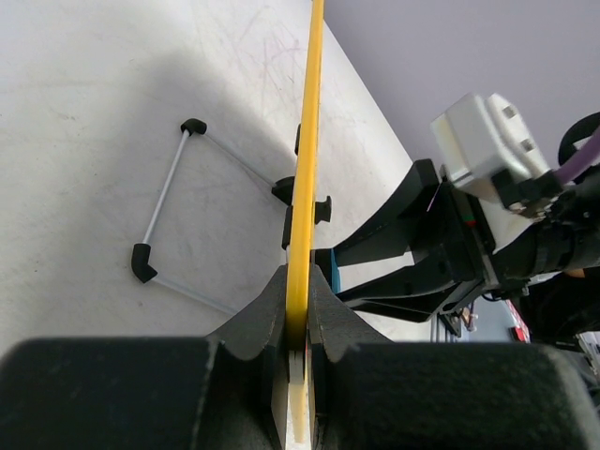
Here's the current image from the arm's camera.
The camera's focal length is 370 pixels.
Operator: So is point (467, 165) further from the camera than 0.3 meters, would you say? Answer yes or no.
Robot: no
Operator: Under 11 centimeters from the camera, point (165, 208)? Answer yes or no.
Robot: no
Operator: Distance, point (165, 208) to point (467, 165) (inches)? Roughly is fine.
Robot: about 8 inches
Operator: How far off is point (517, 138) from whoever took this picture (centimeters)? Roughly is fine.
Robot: about 15 centimeters
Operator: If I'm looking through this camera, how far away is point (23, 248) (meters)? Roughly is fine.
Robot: about 0.19 meters
